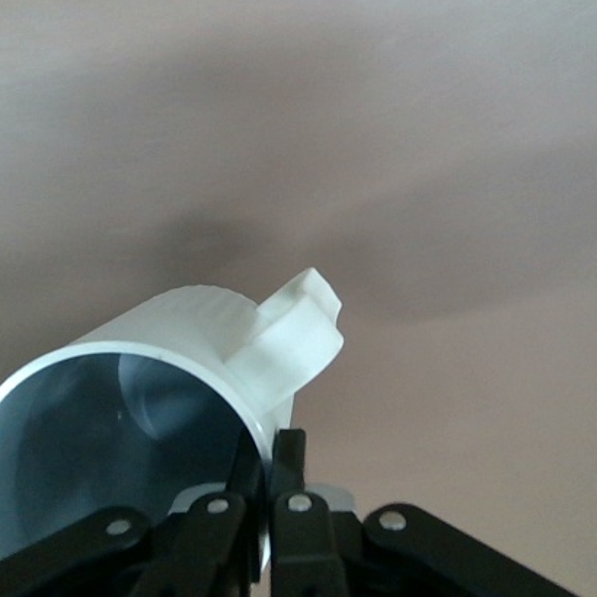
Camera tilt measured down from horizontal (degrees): 62
